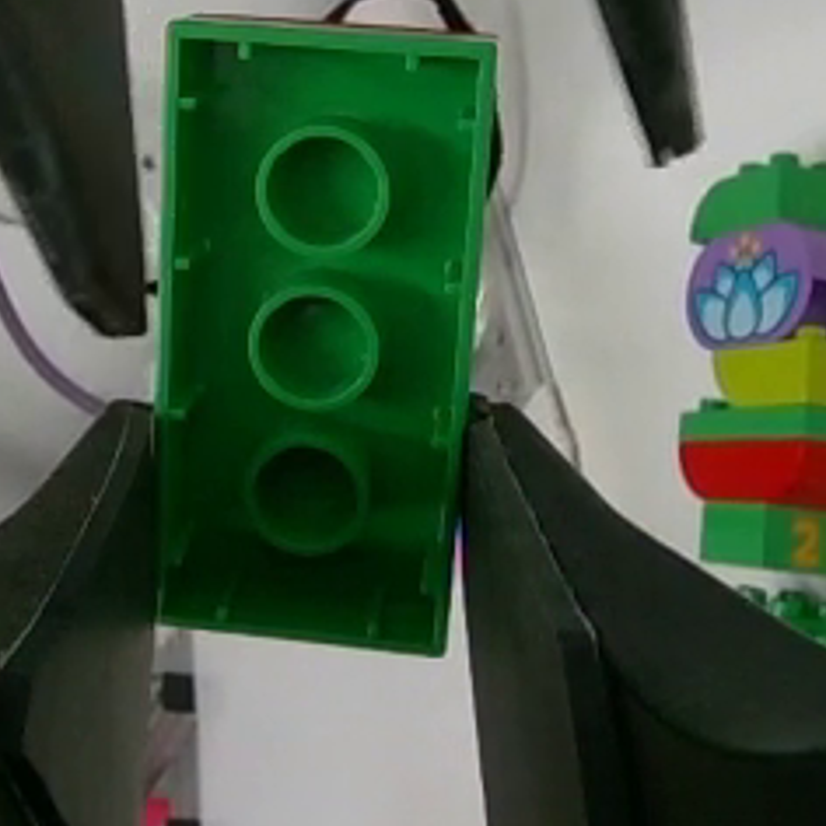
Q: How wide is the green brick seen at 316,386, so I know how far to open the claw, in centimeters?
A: Around 3.1 cm
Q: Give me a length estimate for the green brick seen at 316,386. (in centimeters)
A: Around 6.3 cm
